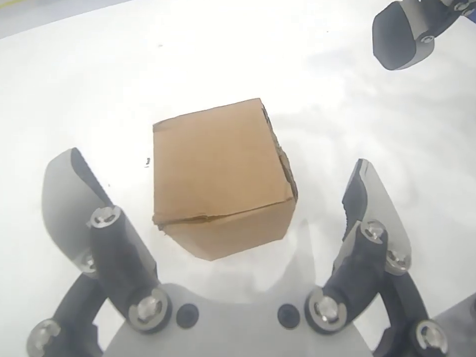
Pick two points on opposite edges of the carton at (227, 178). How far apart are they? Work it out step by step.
Real size ≈ 8.4 cm
Edge pixels: (153, 201), (288, 160)
Size in the image = √((288 − 153)² + (201 − 160)²) = 141 px
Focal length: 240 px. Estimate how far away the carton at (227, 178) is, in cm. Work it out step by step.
Depth = focal length × real size / size in the image = 240 × 8.4 / 141 = 14.3 cm
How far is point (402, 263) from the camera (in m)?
0.076
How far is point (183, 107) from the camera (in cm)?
29.1
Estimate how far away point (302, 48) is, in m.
0.337
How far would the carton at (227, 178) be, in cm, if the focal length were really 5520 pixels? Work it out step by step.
Depth = focal length × real size / size in the image = 5520 × 8.4 / 141 = 328.9 cm
